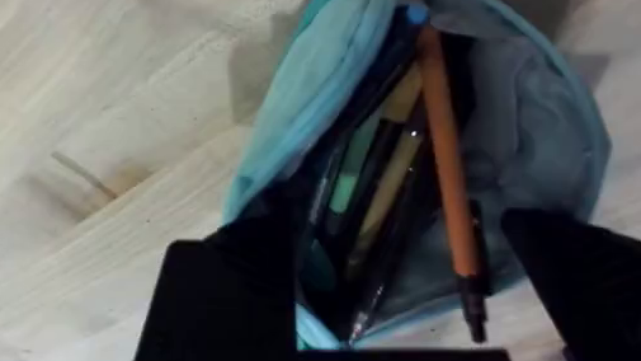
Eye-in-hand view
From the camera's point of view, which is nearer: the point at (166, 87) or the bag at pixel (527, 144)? The bag at pixel (527, 144).
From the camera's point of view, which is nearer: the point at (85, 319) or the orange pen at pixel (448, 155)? The orange pen at pixel (448, 155).
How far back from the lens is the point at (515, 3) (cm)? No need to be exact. That's 22 cm.
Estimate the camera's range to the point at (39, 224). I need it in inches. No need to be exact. Its depth is about 12 in.
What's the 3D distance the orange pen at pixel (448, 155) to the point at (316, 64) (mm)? Just about 65 mm.
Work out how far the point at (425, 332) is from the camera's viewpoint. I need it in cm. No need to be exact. 38 cm or so.
